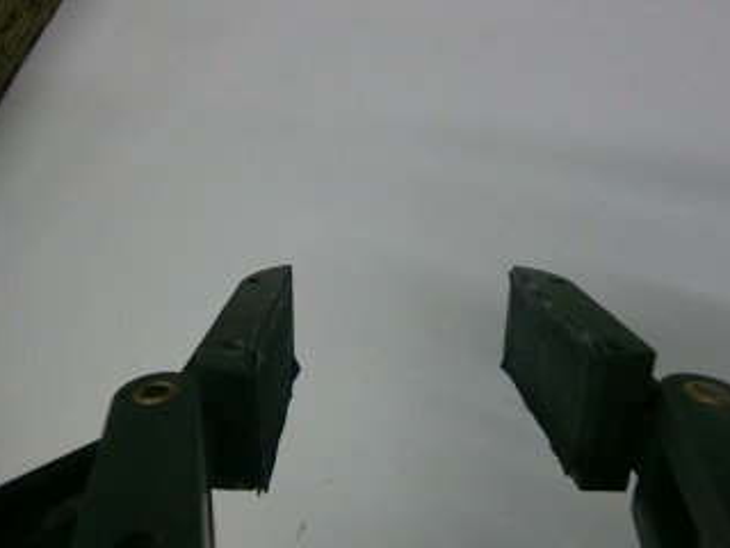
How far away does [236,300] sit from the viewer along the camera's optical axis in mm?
88

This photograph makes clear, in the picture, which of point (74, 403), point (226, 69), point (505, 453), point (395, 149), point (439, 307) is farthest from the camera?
point (226, 69)

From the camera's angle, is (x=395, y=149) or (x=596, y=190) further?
(x=395, y=149)

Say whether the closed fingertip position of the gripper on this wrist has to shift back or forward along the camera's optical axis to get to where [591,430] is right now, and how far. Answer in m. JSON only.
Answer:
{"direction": "back", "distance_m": 0.039}

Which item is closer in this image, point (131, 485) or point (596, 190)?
point (131, 485)

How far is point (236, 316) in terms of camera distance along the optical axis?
0.271 feet

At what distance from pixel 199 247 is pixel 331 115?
0.086m

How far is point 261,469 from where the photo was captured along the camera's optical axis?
0.074 m

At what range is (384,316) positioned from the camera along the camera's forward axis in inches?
7.15

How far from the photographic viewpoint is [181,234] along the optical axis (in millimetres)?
237

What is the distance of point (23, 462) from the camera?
229mm

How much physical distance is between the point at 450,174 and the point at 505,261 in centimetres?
4.2

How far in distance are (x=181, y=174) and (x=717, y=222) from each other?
0.226 meters

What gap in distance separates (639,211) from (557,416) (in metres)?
0.103

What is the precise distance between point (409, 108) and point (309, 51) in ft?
0.232

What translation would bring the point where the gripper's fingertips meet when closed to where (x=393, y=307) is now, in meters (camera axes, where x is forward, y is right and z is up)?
(0.069, 0.003, -0.006)

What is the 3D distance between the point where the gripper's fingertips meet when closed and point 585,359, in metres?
0.046

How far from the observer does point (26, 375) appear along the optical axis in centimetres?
24.9

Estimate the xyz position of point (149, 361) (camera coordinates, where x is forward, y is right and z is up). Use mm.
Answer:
(220, -96, -39)

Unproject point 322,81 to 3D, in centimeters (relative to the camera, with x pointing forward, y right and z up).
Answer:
(23.2, -2.0, 9.1)

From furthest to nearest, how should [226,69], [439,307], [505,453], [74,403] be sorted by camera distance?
[226,69], [74,403], [439,307], [505,453]

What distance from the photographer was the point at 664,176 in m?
0.158

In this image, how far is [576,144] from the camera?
0.570 feet

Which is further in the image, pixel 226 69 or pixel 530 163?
pixel 226 69

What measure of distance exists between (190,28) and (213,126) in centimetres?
8.3

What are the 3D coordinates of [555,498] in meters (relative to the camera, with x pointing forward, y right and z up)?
(0.142, 0.054, -0.064)

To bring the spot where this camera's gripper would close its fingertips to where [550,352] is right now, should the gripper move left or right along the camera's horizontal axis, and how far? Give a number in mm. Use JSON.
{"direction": "right", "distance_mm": 24}
